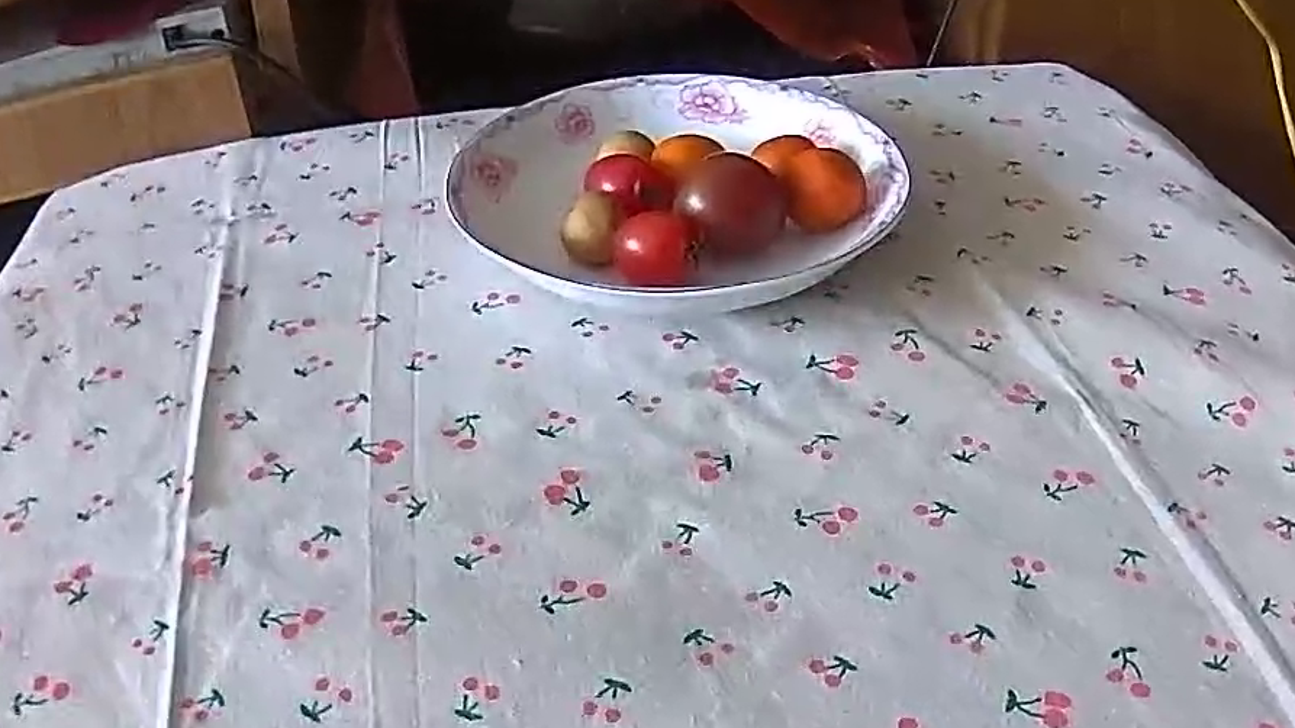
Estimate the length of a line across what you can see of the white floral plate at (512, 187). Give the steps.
Real span ≈ 17.6 cm
Edges: (448, 195), (908, 195)
Span in the image = 908 - 448 = 460 px
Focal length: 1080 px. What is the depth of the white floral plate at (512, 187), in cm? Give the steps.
Depth = focal length * real span / span in the image = 1080 * 17.6 / 460 = 41.3 cm
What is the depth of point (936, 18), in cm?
65.7
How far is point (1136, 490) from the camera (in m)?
0.319
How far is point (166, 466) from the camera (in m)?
0.334
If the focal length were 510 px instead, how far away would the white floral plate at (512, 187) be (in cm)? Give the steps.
Depth = focal length * real span / span in the image = 510 * 17.6 / 460 = 19.5 cm
